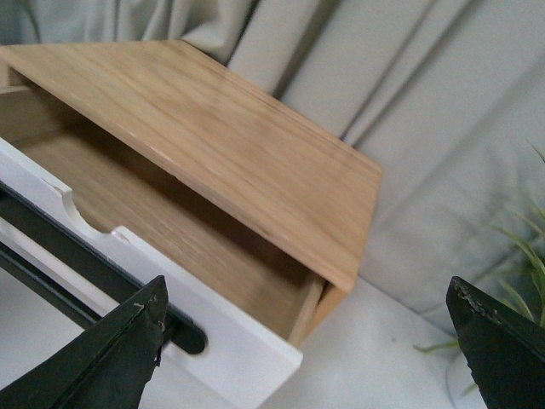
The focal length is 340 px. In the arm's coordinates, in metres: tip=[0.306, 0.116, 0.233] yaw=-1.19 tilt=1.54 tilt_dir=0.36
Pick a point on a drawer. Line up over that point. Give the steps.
Drawer: pixel (246, 340)
Going straight down, the gripper lands: below the picture
Gap right in the picture ≈ 0.021 m
Gap up in the picture ≈ 0.056 m
Picture right, in the arm's axes = (cos(yaw), sin(yaw)) = (cos(-1.19), sin(-1.19)) = (0.372, -0.928)
Picture up, in the arm's axes = (-sin(yaw), cos(yaw)) = (0.928, 0.372)
Move = gap right × picture right + gap up × picture up = 0.021 × (0.372, -0.928) + 0.056 × (0.928, 0.372) = (0.060, 0.001) m
Goal = tip + move = (0.306, 0.116) + (0.060, 0.001) = (0.366, 0.117) m
Distance to move = √(0.060² + 0.001²) = 0.060 m
Already lined up (within 0.02 m)? 0.060 ≥ 0.02, so no
